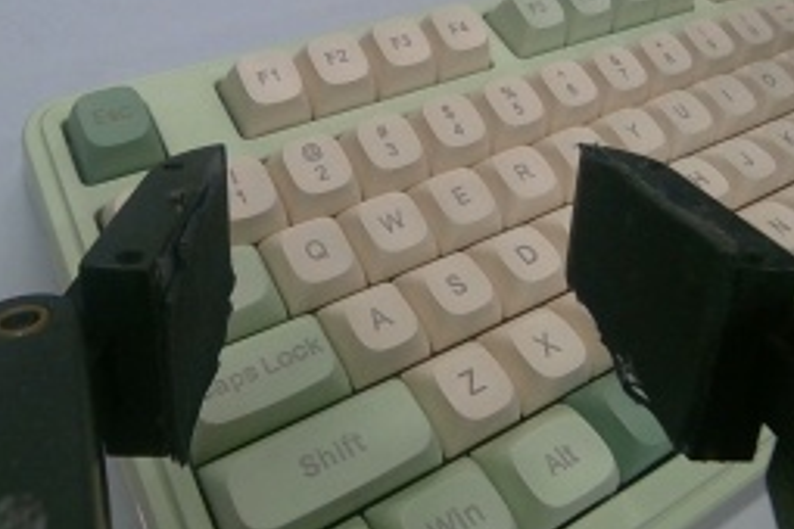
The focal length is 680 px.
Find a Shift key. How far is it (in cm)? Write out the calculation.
Pixel: (284, 486)
Edge pixels: (215, 522), (424, 418)
Apparent span = sqrt((424 - 215)^2 + (522 - 418)^2) = 233 px
Real span ≈ 4.0 cm
Depth = focal length * real span / apparent span = 680 * 4.0 / 233 = 11.7 cm
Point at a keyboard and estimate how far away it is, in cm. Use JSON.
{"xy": [421, 427], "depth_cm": 12.1}
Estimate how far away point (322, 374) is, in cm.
12.4
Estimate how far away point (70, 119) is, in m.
0.151
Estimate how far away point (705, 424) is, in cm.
7.3
